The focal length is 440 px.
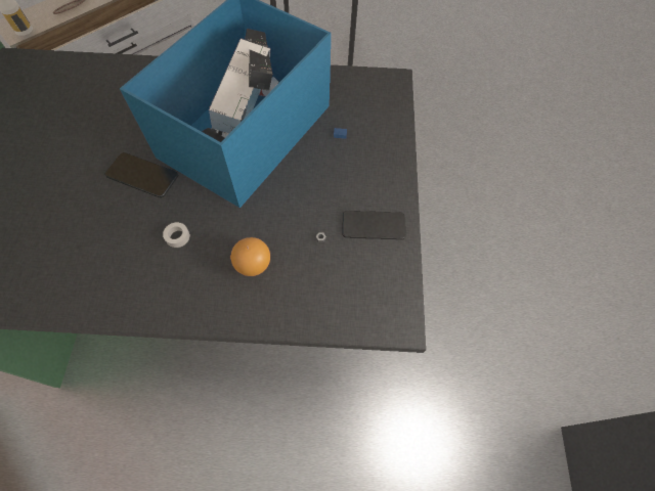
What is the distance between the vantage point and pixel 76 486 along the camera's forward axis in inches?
57.57

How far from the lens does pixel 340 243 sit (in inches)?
38.45

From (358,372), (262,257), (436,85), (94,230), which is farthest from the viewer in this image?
(436,85)

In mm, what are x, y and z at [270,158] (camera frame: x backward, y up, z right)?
(-1020, 203, -132)

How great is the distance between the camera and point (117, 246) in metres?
0.96

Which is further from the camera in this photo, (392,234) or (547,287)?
(547,287)

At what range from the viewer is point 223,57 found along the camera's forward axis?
3.591ft

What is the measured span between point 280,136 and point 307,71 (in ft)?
0.51

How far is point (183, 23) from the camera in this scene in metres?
1.95

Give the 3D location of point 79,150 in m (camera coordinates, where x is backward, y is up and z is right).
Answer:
(-1.079, 0.233, -0.611)

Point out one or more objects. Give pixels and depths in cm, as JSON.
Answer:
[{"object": "box", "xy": [258, 61], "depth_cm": 93.5}, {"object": "phone", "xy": [141, 175], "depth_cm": 104.0}]

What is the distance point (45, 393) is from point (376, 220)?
55.63 inches

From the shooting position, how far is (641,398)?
1625 millimetres

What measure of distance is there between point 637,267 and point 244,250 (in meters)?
1.78

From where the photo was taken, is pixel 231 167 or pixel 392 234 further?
pixel 392 234

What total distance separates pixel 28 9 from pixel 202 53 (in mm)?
1148

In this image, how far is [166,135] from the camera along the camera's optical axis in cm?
92.8

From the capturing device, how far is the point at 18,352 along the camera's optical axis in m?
1.38
